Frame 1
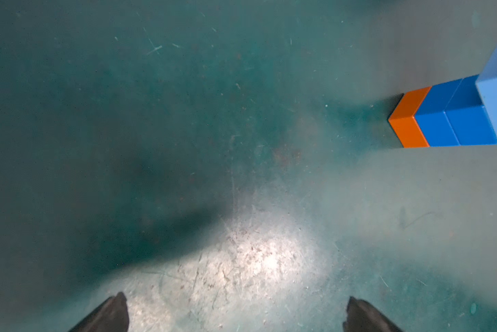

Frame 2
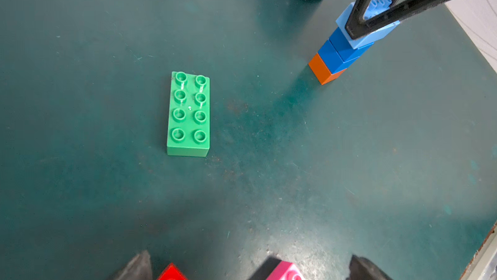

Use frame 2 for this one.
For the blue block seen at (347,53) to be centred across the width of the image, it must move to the left.
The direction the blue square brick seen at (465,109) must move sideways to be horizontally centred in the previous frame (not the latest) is left.
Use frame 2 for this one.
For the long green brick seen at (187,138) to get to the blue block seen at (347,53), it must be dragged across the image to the right.
